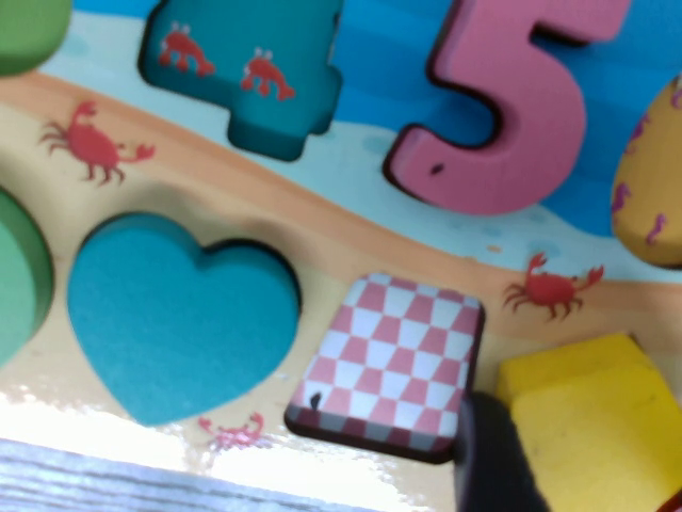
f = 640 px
> What width must the gripper clear to close on the pink-checked cut-out at [396, 358]? Reply in plain English.
I'd estimate 3 centimeters.
> Find the distance between the teal heart at [171, 316] and the camera. Reply in plain English.
Depth: 9 centimeters.
> Work out how far the pink-checked cut-out at [396, 358] is from the teal heart at [171, 316]. Reply in plain English.
Roughly 4 centimeters.
> At what distance from the camera does the pink-checked cut-out at [396, 358] appear? Reply in plain English.
11 centimeters from the camera.
